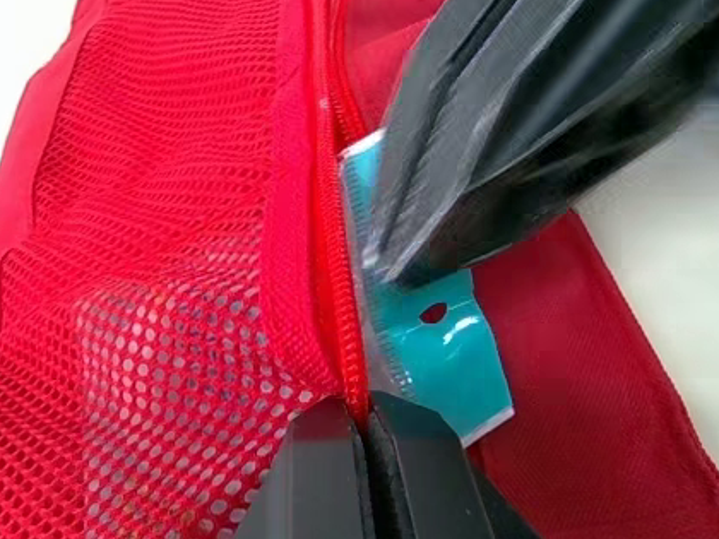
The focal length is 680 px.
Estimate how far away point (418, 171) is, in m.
0.096
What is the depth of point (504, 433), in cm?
11.0
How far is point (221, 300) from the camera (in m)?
0.128
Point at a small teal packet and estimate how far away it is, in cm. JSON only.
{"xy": [445, 353], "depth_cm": 10.2}
